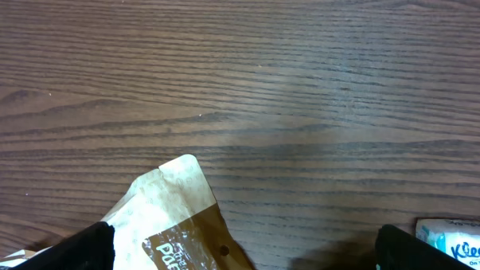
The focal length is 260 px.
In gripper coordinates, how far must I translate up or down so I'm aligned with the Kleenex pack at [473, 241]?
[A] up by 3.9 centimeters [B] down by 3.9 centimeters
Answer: [B]
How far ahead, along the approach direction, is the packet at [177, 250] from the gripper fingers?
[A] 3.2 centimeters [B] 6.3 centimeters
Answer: [B]
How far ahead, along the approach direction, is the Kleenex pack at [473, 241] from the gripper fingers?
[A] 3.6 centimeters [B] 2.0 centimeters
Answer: [A]
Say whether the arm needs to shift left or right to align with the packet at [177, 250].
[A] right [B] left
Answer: [B]
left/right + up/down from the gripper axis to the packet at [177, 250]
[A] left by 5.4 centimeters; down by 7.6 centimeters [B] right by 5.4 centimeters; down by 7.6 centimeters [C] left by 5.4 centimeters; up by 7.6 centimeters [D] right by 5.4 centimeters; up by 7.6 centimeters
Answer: [A]
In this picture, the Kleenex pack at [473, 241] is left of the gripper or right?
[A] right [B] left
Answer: [A]
